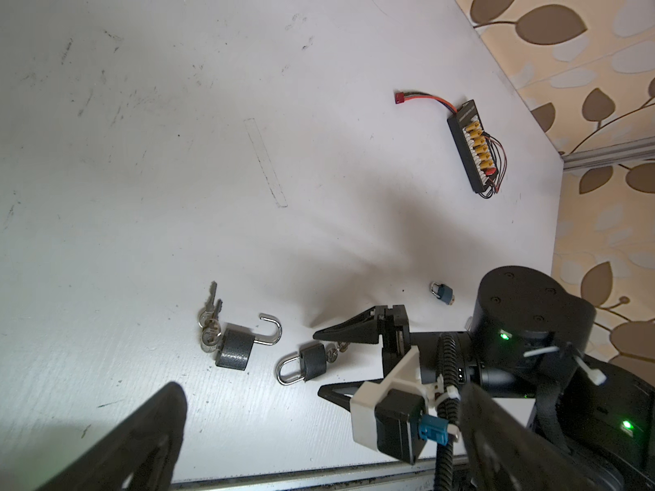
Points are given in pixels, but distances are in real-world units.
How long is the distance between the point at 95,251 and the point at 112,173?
0.059m

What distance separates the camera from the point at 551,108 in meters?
0.673

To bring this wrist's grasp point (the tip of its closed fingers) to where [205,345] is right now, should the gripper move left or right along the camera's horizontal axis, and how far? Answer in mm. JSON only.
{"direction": "left", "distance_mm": 111}

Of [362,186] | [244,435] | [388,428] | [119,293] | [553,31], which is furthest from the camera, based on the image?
[553,31]

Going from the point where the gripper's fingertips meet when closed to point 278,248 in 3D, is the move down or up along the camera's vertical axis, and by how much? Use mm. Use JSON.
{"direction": "up", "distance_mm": 48}

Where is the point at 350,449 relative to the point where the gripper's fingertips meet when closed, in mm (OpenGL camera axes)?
(31, -193, -256)

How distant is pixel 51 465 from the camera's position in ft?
0.640

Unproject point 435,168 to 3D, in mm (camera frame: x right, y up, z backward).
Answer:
(175, 117, -449)

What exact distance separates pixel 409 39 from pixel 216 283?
42.9cm

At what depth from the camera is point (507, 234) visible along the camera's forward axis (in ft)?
1.932

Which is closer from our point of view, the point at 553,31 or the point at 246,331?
the point at 246,331

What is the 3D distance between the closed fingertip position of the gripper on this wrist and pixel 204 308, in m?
0.194

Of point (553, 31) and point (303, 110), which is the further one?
point (553, 31)

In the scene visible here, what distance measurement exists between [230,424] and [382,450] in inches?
6.29

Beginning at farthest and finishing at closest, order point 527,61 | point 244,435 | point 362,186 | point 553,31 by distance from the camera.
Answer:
point 527,61 > point 553,31 > point 362,186 > point 244,435

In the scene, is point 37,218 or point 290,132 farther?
point 290,132

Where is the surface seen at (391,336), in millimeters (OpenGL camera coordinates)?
(61, -83, -267)

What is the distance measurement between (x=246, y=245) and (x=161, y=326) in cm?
9.9

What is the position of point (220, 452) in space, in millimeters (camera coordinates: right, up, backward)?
(-103, -186, -261)

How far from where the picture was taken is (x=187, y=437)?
0.245 m

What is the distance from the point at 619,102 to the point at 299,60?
75.1cm

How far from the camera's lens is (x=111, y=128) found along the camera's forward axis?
214 millimetres

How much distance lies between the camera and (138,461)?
72 mm

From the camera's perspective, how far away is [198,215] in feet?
0.820

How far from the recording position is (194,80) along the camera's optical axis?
248 mm

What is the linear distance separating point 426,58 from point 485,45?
0.241 metres

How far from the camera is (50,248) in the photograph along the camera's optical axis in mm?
195
